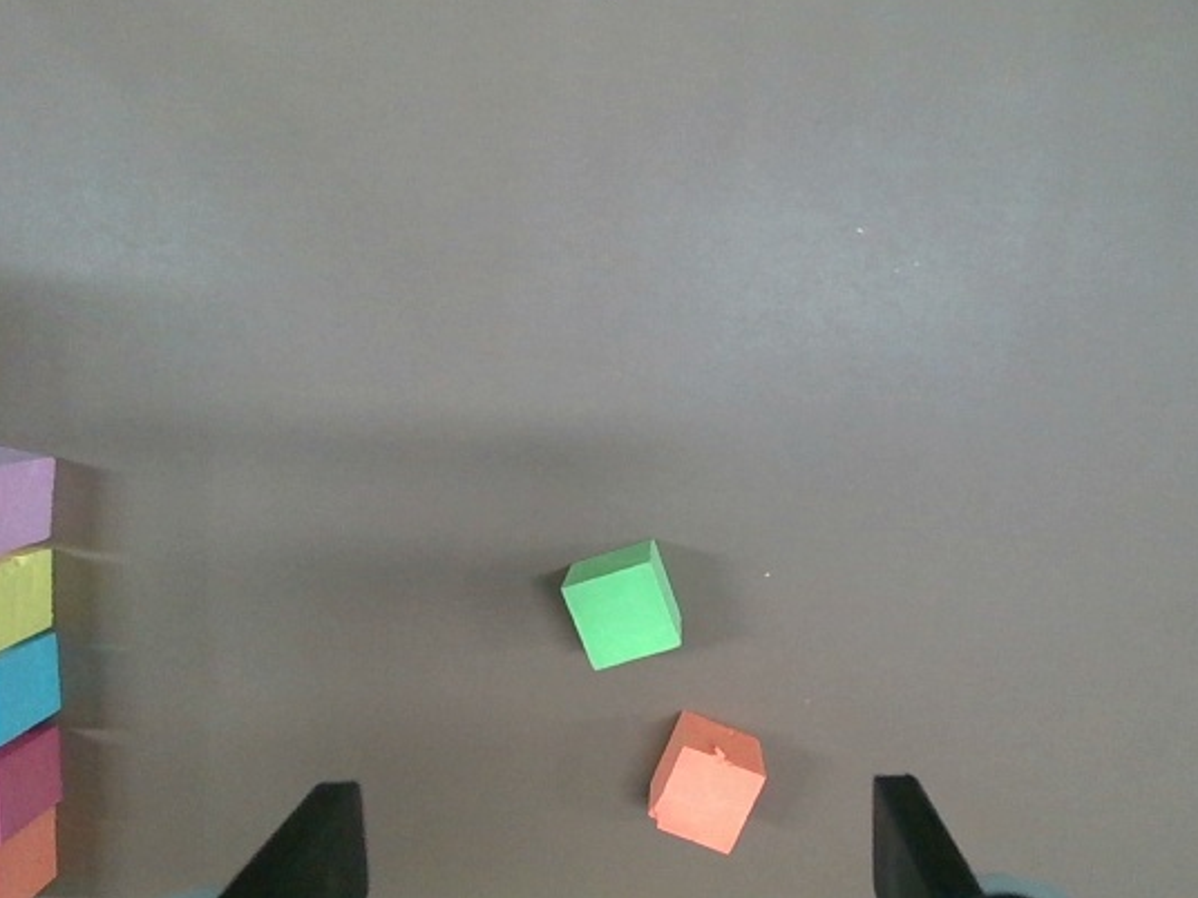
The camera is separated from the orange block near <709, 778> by 57 centimeters.
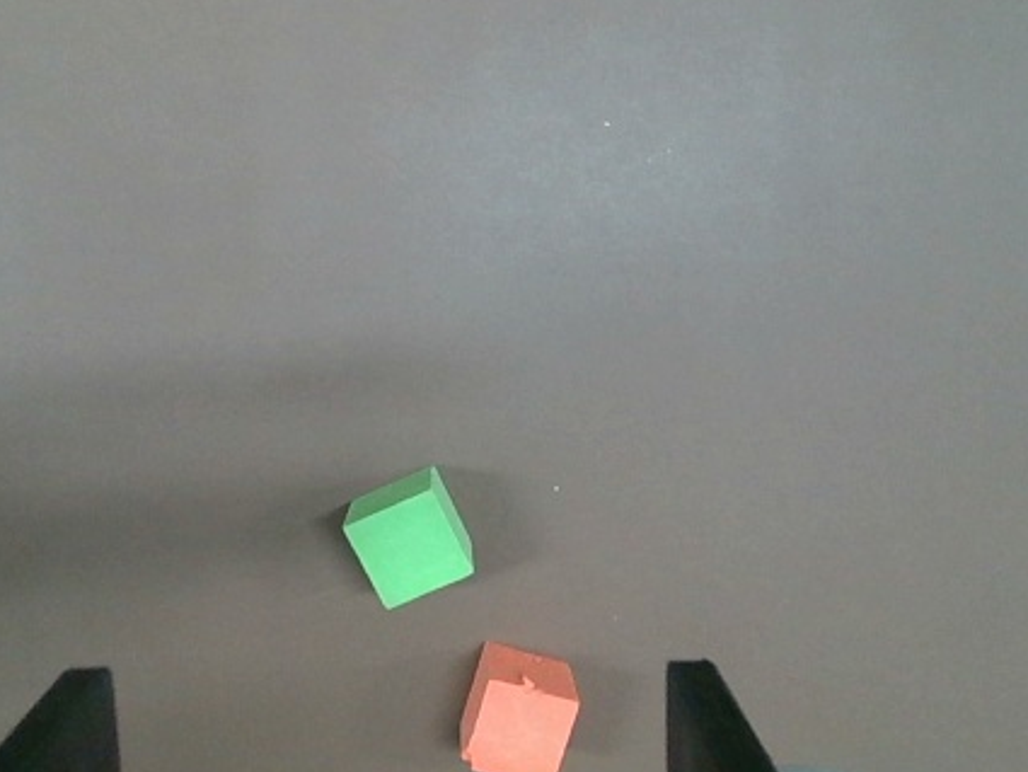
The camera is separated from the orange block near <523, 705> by 58 centimeters.
